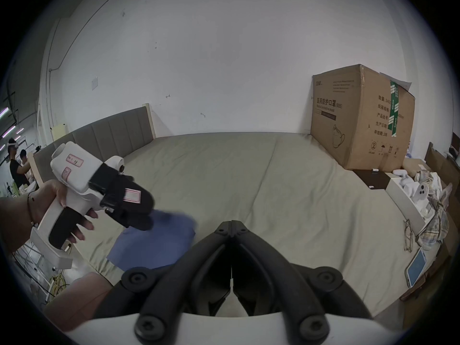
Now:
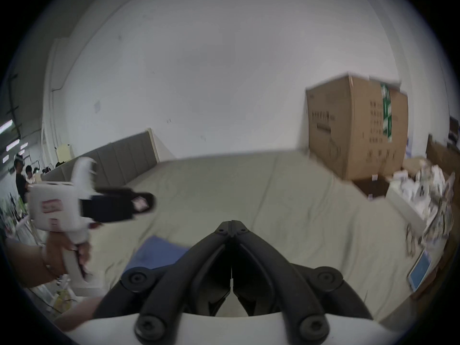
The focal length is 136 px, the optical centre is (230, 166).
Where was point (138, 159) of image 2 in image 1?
[134, 135]
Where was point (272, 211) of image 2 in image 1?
[274, 191]
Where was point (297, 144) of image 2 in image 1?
[299, 128]
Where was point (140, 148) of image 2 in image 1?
[137, 123]
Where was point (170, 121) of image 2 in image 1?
[169, 96]
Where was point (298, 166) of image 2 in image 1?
[299, 149]
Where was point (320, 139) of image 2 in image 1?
[323, 126]
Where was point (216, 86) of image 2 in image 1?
[220, 62]
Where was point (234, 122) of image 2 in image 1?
[236, 101]
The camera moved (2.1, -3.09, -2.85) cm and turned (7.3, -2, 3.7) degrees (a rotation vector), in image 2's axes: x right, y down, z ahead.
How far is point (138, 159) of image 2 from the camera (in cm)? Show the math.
Match in image 1: (134, 135)
Lens distortion: too large to triangulate
Depth ≈ 107.5 cm
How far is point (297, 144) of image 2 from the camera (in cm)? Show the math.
Match in image 1: (299, 128)
Lens distortion: too large to triangulate
Depth ≈ 107.9 cm
